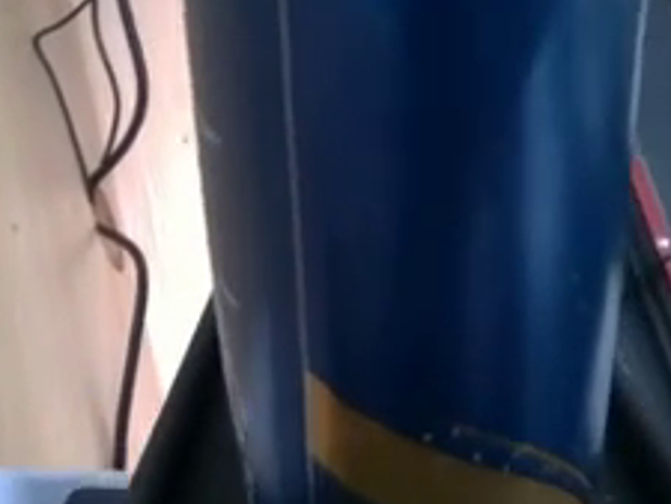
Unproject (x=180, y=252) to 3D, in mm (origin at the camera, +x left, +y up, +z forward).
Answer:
(81, -1, 520)

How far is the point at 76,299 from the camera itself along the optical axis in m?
0.397

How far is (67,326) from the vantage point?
378mm

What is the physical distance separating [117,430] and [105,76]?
21.8 cm

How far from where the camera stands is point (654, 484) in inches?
3.37

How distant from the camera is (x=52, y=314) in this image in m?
0.360

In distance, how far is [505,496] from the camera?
0.061m

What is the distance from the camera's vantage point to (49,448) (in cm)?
31.4

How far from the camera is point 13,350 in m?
0.311

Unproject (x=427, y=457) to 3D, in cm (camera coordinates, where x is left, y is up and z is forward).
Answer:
(-0.6, -1.3, 5.9)

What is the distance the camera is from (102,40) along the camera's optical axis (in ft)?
1.780

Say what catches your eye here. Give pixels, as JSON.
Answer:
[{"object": "blue tube", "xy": [407, 162]}]
